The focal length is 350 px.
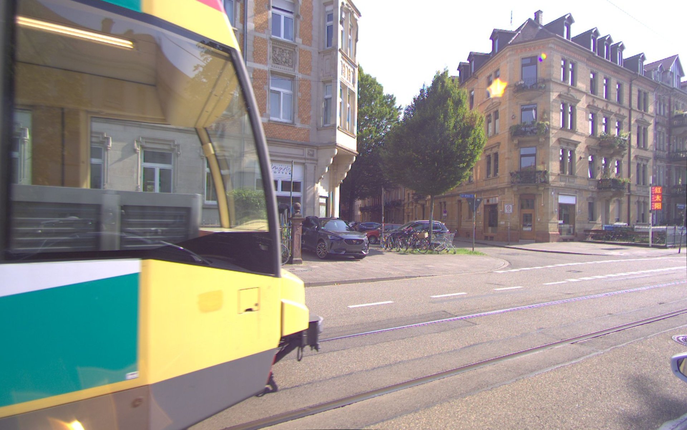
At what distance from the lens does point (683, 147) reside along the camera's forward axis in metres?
42.2

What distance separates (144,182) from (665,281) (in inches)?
508

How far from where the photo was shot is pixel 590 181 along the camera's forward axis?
31.8 m

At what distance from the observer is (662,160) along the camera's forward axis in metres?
38.8

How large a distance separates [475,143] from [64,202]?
58.2ft

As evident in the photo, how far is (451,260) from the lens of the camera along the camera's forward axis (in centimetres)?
1439

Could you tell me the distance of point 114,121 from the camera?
1.77 meters

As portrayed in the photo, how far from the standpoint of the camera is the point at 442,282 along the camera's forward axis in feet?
30.6

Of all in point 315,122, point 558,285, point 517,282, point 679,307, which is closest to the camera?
point 315,122

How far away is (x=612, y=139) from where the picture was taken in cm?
3126

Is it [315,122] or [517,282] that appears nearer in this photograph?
[315,122]

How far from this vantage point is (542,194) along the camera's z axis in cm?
2801

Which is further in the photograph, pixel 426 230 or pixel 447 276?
pixel 426 230

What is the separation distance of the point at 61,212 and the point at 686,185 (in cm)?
5210

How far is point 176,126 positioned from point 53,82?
52 centimetres

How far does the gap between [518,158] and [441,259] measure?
2555 cm

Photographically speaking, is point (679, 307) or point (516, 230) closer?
point (679, 307)

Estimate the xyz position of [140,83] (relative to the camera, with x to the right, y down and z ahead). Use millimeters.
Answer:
(-1083, -679, 1859)

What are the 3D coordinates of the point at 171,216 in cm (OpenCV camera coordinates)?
(-100, 0, 202)

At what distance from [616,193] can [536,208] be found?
10378 mm

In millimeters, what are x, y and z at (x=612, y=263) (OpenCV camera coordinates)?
(10986, 1814, 14545)

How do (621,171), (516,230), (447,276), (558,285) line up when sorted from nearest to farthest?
(558,285) < (447,276) < (516,230) < (621,171)

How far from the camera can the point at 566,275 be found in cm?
1090
